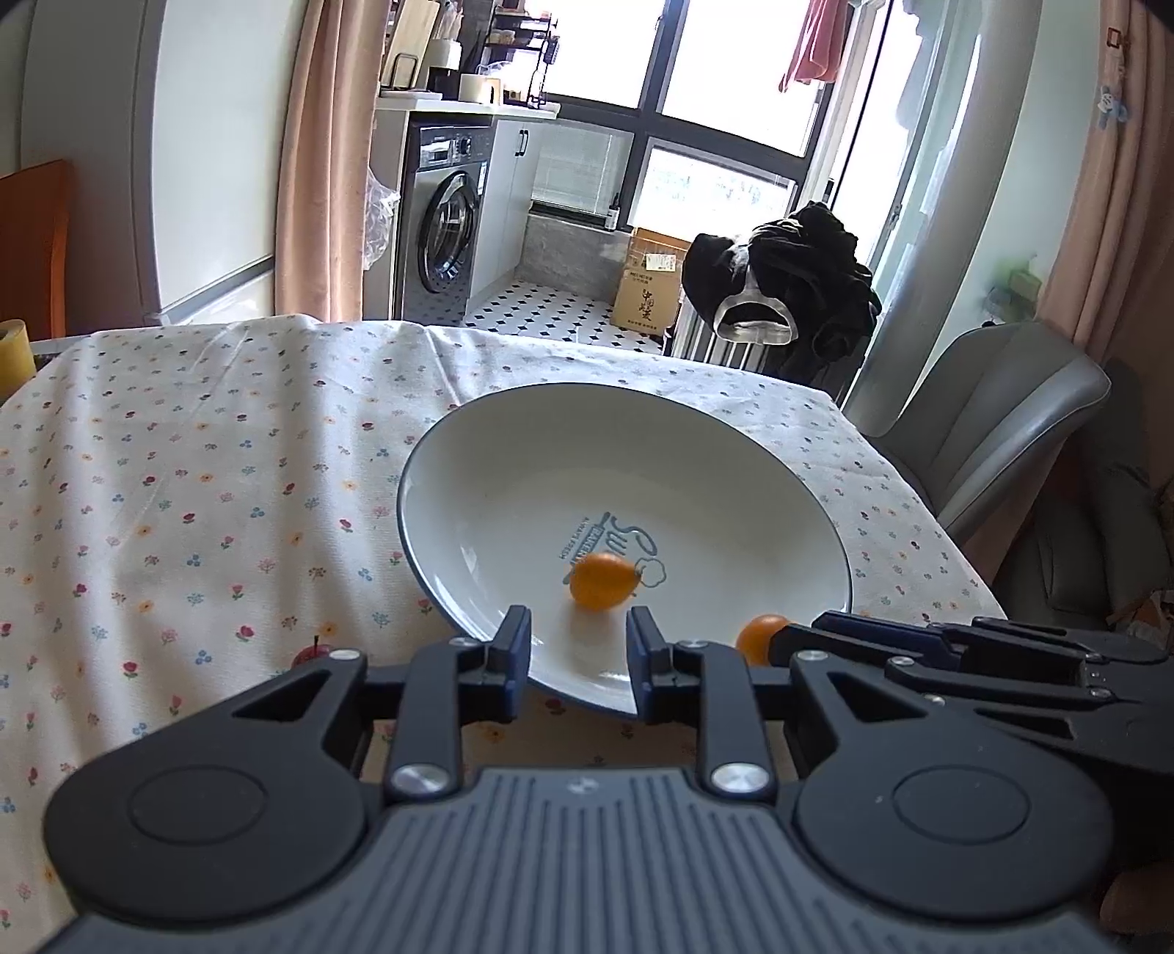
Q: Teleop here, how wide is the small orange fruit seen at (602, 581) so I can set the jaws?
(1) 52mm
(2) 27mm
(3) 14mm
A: 2
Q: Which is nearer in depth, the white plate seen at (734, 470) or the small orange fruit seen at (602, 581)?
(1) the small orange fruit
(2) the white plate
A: 1
